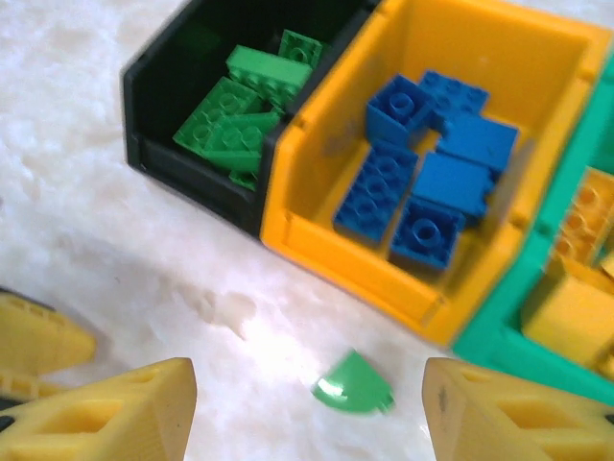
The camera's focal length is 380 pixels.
Question: the depth at the surface at (x=587, y=151)?
Answer: roughly 16.9 centimeters

Question: Give me the range from the camera to the green bin @ (x=499, y=336).
Answer: roughly 17.8 centimeters

Question: Need depth of the orange bin @ (x=480, y=58) from the camera.
Answer: roughly 23.6 centimeters

Question: Which of the surface at (x=93, y=186) and the surface at (x=447, y=245) is the camera farther from?
Answer: the surface at (x=93, y=186)

Question: What is the depth value of the black bin @ (x=153, y=115)?
Answer: roughly 25.8 centimeters

Question: So how far away from us is the surface at (x=89, y=416) in this picture?
Answer: roughly 7.1 centimeters

